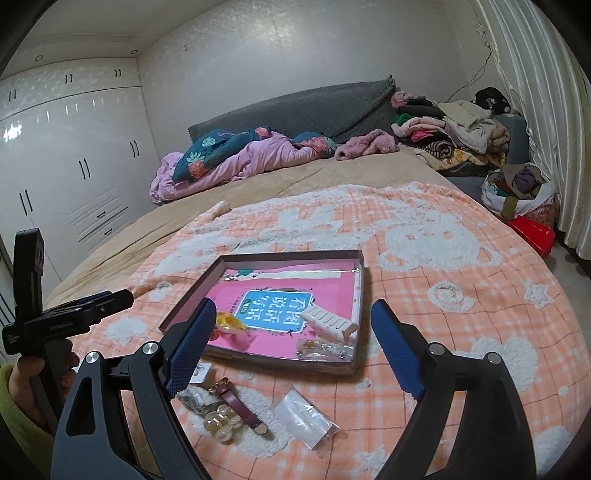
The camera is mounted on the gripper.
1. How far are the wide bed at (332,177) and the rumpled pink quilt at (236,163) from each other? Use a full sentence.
distance from the wide bed at (332,177) to the rumpled pink quilt at (236,163) is roughly 82.3 cm
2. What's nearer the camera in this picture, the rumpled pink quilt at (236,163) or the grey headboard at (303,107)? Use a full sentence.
Measured from the camera, the closer of the rumpled pink quilt at (236,163) and the grey headboard at (303,107) is the rumpled pink quilt.
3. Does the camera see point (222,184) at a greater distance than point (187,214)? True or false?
True
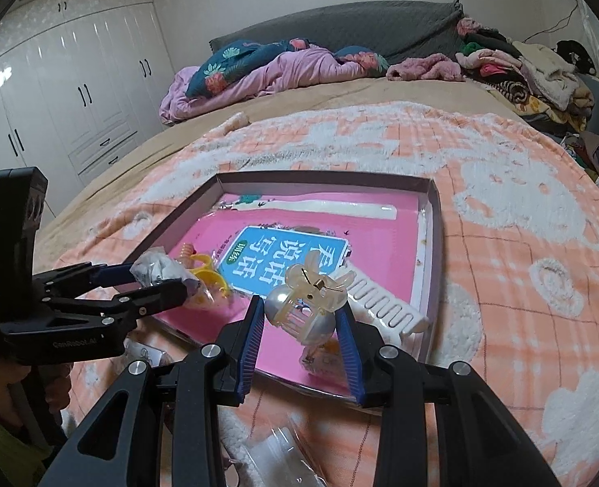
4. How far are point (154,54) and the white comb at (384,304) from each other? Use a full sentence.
distance from point (154,54) to the white comb at (384,304) is roughly 318.2 cm
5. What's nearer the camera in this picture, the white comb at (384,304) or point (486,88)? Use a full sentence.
Measured from the camera, the closer of the white comb at (384,304) and point (486,88) is the white comb at (384,304).
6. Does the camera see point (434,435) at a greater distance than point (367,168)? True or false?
False
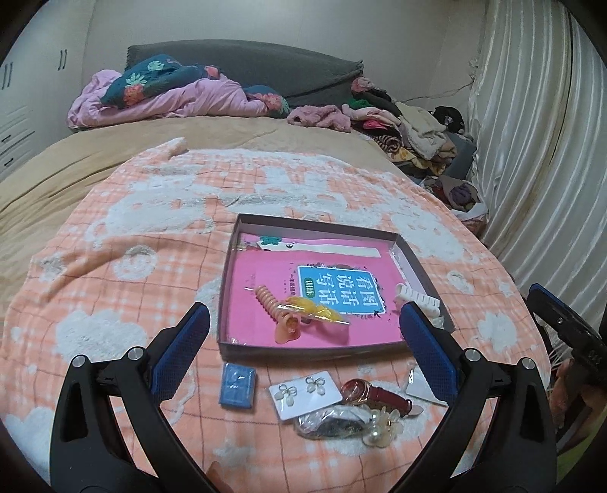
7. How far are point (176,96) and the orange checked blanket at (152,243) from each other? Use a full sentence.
distance from point (176,96) to the orange checked blanket at (152,243) is roughly 123.7 cm
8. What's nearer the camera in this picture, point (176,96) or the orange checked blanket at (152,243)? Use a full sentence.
Measured from the camera, the closer of point (176,96) and the orange checked blanket at (152,243) is the orange checked blanket at (152,243).
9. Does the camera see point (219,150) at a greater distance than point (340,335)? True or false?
True
